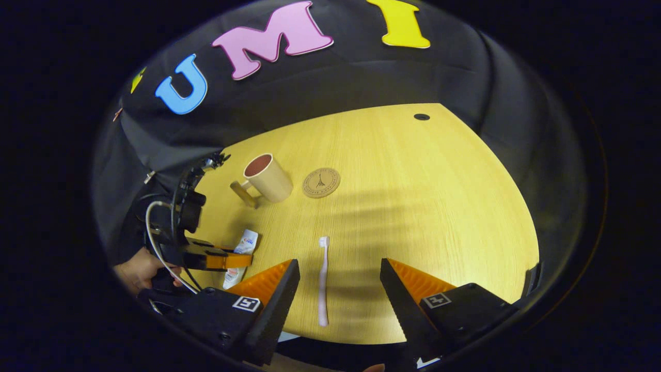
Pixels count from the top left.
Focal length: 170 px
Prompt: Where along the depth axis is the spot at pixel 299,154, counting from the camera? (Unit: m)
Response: 0.471 m from the camera.

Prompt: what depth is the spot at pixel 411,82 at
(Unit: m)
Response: Maybe 0.429 m.

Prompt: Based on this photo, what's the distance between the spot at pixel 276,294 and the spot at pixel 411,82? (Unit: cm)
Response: Estimated: 70.4 cm.

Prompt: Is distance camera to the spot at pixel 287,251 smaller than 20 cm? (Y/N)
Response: N

